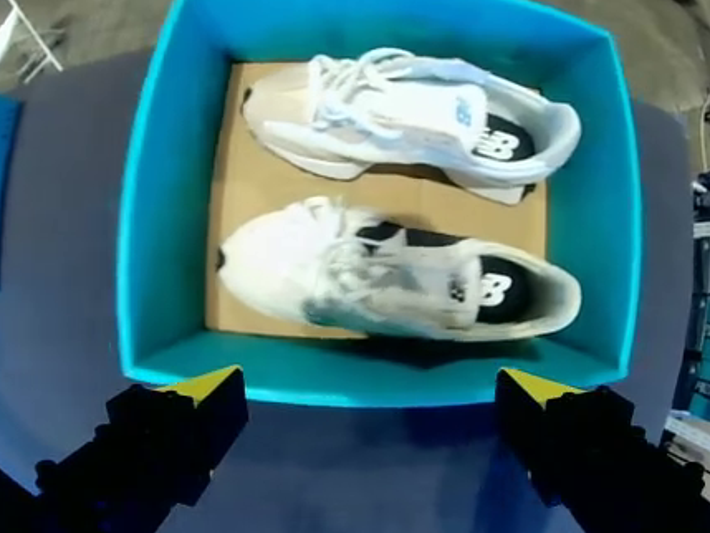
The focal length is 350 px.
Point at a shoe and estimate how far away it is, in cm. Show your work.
Position in the image: (318, 262)
Endpoints: (391, 334), (407, 229)
Apparent size = sqrt((407 - 391)**2 + (334 - 229)**2) = 106 px
Real size ~ 8.0 cm
Depth = focal length * real size / apparent size = 350 * 8.0 / 106 = 26.4 cm
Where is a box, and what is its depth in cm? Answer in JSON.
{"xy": [273, 17], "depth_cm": 24.7}
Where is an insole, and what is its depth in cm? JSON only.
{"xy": [505, 141], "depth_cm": 30.0}
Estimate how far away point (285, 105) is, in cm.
26.1
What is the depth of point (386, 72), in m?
0.25
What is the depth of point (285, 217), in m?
0.26
